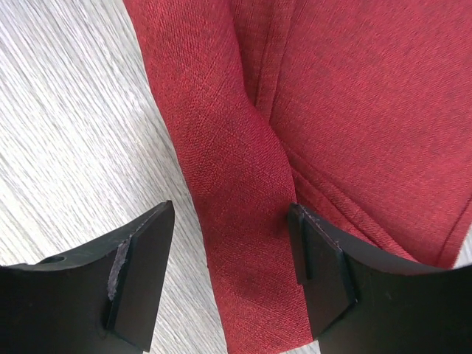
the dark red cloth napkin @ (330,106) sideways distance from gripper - Right: 5.5 centimeters
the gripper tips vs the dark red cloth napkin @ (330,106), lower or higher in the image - Lower
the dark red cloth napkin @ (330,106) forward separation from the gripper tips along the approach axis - 5.2 centimeters
